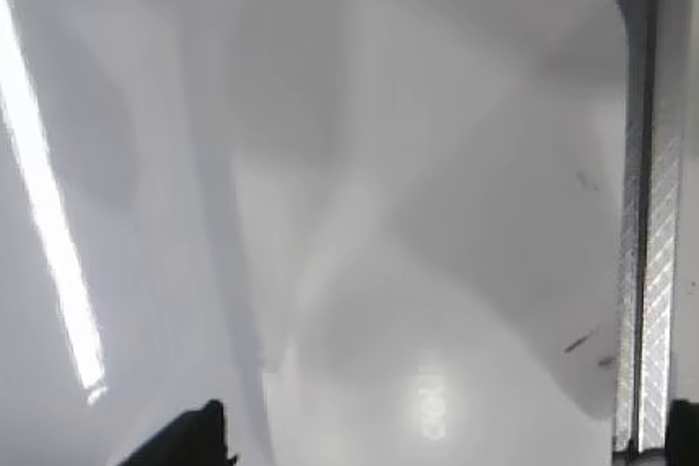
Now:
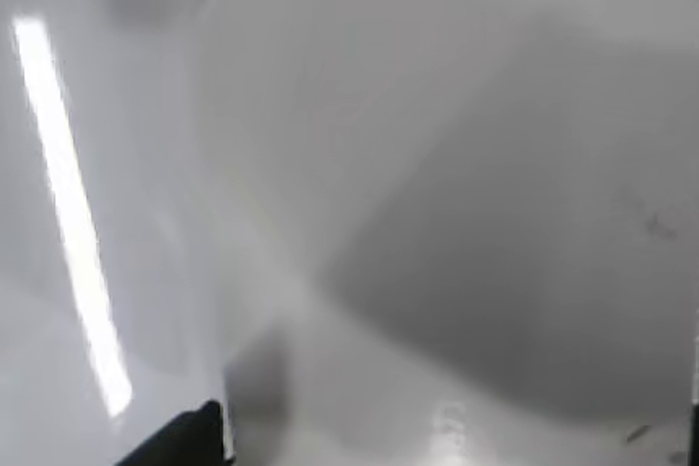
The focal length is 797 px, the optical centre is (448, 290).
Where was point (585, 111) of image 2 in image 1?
[525, 99]
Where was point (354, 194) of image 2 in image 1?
[350, 167]
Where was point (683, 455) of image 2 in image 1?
[610, 360]
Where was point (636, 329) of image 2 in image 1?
[570, 264]
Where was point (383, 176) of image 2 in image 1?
[373, 153]
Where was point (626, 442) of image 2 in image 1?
[564, 353]
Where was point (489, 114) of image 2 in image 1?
[452, 103]
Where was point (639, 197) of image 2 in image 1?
[568, 163]
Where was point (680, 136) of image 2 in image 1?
[597, 115]
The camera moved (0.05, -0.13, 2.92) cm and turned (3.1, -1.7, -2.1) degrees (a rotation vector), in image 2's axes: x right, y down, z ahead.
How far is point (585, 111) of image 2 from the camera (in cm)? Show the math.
Match in image 1: (525, 99)
Lens distortion: small
Corrected for the turn = (525, 99) rotated by (-3.1, 1.7, 2.1) degrees = (554, 147)
Parallax in y = 147 - 111 = 36 px
Pixels from centre = 147 - 290 = -143 px
Depth = (focal length * move down - pixels from centre * move ahead) / parallax = (797 * (-0.13) - (-143) * 2.92) / 36 = (-103.61 - (-417.56)) / 36 = 313.95 / 36 = 8.7 cm
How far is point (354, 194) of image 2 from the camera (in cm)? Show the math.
Match in image 1: (350, 167)
Lens distortion: small
Corrected for the turn = (350, 167) rotated by (-3.1, 1.7, 2.1) degrees = (378, 208)
Parallax in x = 378 - 354 = 24 px
Pixels from centre = 378 - 448 = -70 px
Depth = (focal length * move right - pixels from centre * move ahead) / parallax = (797 * 0.05 - (-70) * 2.92) / 24 = (39.85 - (-204.4)) / 24 = 244.25 / 24 = 10.2 cm
